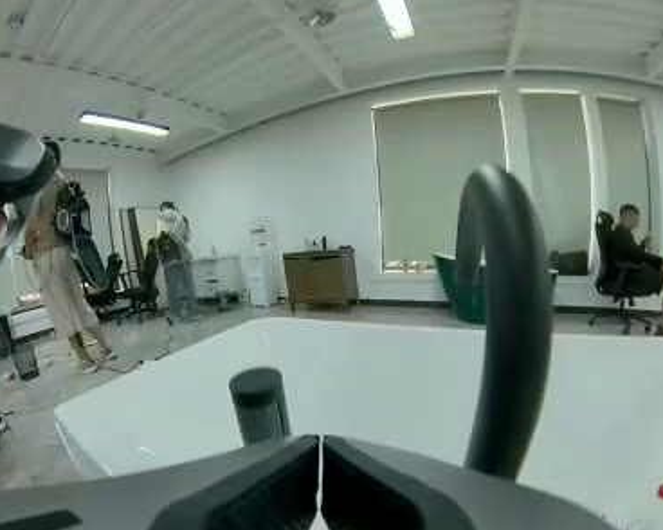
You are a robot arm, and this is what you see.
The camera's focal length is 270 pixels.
Query: Camera distance of point (238, 269), in m?
Result: 4.53
Query: Range to point (233, 92), in m?
Result: 3.40
Query: For the log: distance between point (388, 98) and point (471, 152), in m?
Result: 1.31
